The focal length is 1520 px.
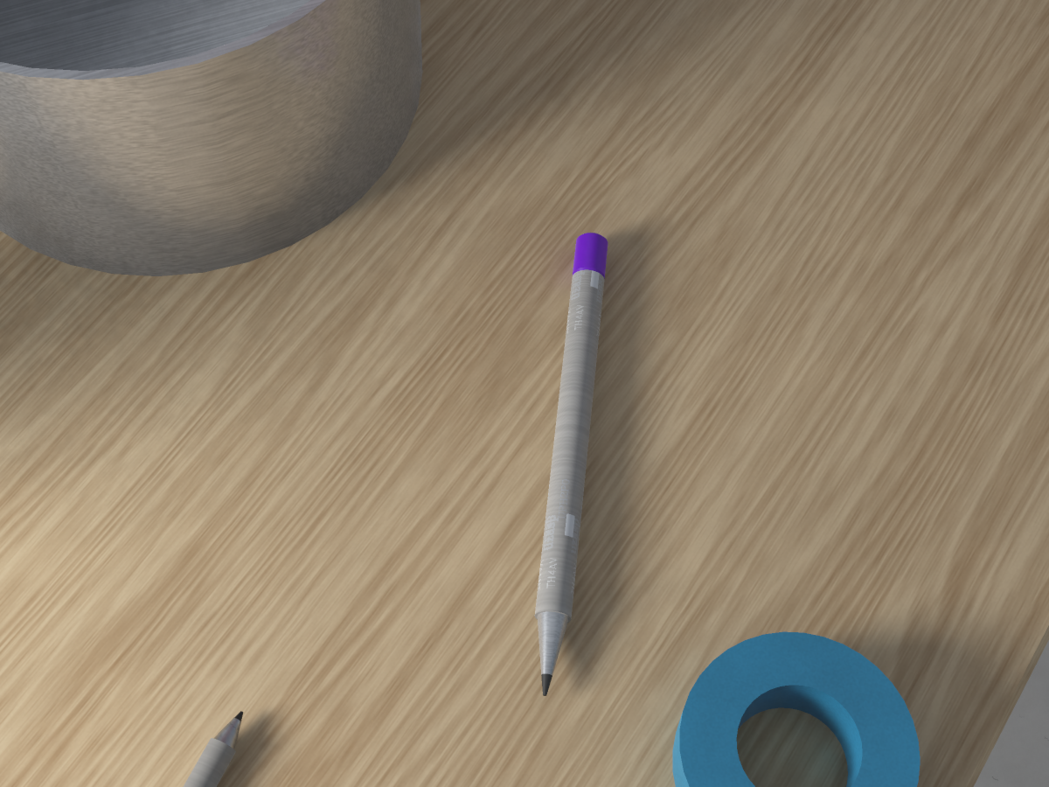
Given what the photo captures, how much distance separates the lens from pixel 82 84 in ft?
1.301

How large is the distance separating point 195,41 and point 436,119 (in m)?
0.089

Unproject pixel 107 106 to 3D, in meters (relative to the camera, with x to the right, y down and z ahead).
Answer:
(-0.111, -0.076, 0.405)

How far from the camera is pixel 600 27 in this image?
532 millimetres

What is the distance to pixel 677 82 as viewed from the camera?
0.520m

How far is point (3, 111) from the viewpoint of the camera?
41.2 cm

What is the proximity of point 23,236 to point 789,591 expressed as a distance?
0.259 meters

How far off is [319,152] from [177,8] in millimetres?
112

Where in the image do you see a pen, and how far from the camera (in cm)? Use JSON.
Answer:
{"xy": [570, 451], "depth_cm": 43.8}

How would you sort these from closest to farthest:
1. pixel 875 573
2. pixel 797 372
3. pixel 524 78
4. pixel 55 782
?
pixel 55 782 → pixel 875 573 → pixel 797 372 → pixel 524 78

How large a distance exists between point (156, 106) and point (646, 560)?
0.184 m

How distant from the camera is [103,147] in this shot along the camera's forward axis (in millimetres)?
420

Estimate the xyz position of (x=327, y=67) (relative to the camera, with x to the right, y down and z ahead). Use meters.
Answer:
(-0.056, -0.092, 0.431)

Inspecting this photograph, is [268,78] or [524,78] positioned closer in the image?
[268,78]

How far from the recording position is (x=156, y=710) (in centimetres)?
41.0

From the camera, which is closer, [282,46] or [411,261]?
[282,46]

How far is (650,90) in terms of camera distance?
0.518m

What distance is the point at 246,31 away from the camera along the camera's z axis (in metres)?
0.524
